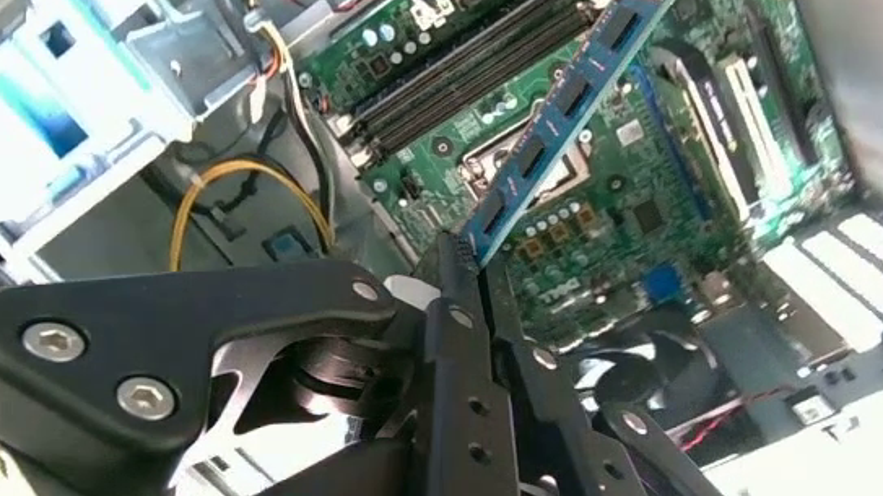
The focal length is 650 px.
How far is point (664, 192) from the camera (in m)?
0.384
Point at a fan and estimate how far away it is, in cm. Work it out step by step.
Position in the image: (652, 363)
Opposite edges: (596, 403), (706, 346)
Apparent size = sqrt((706 - 596)^2 + (403 - 346)^2) = 124 px
Physical size ≈ 6.2 cm
Depth = focal length * physical size / apparent size = 650 * 6.2 / 124 = 32.5 cm
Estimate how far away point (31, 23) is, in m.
0.198
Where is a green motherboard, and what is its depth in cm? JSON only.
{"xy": [646, 218], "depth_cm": 39.1}
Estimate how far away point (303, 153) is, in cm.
38.1
